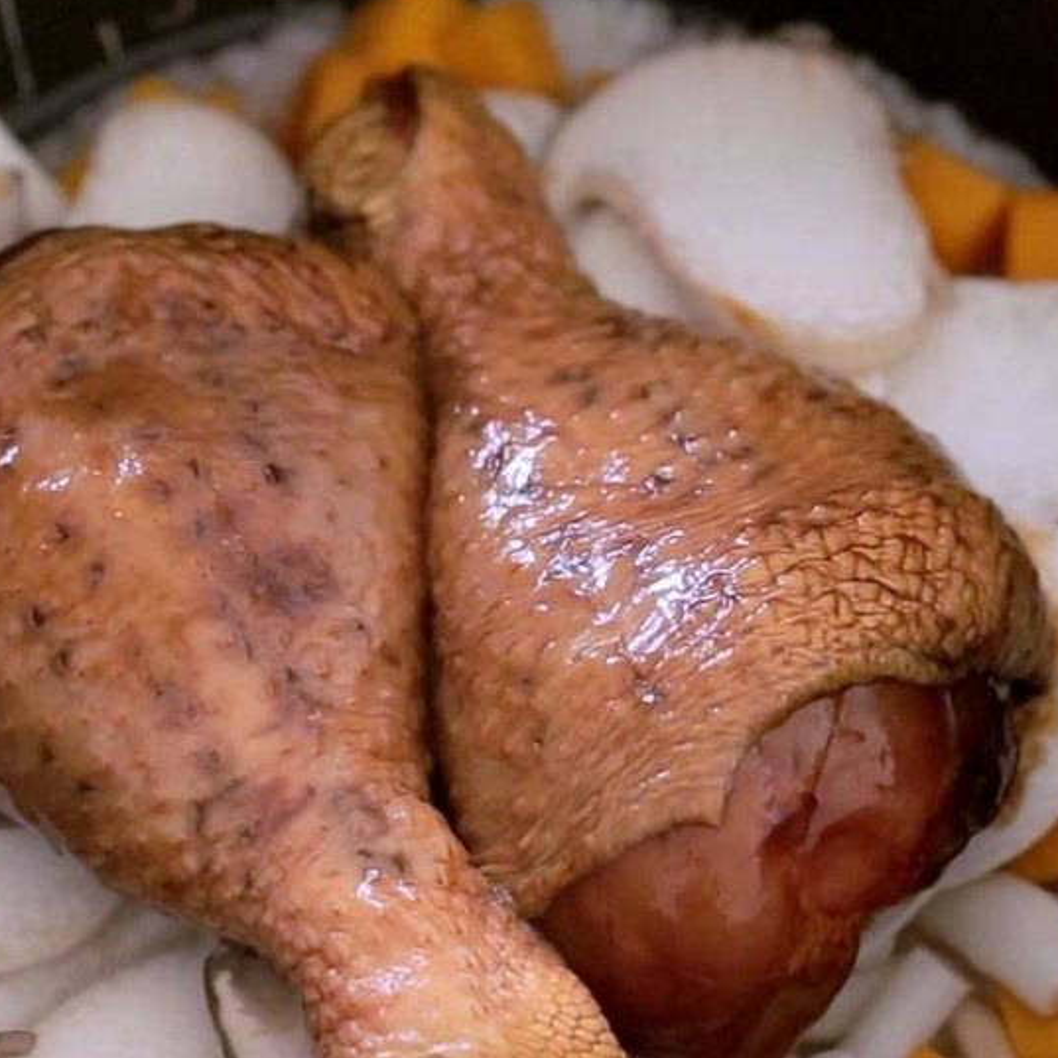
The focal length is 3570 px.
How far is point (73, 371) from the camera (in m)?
0.431
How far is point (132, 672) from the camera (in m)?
0.415
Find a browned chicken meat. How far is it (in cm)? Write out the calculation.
Pixel: (674, 611)
Endpoints: (418, 75), (844, 978)
Size in pixels = sqrt((844 - 418)^2 + (978 - 75)^2) = 998 px
Real size: about 11.7 cm
Distance from the camera = focal length * real size / size in pixels = 3570 * 11.7 / 998 = 41.9 cm
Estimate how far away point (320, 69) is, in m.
0.520
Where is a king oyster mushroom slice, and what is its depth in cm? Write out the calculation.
Pixel: (759, 194)
Endpoints: (605, 87), (921, 314)
Size in pixels = sqrt((921 - 605)^2 + (314 - 87)^2) = 389 px
Real size: about 5.4 cm
Distance from the camera = focal length * real size / size in pixels = 3570 * 5.4 / 389 = 49.6 cm
